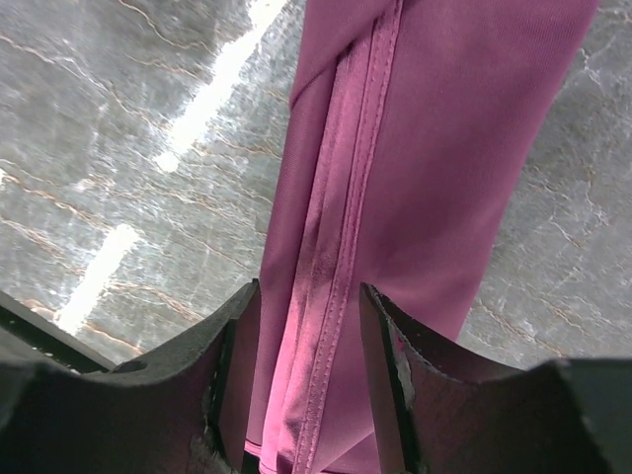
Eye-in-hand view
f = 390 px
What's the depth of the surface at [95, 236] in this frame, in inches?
7.0 inches.
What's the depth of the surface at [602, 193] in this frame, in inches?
5.7 inches.
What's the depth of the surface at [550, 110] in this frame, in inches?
5.3 inches.
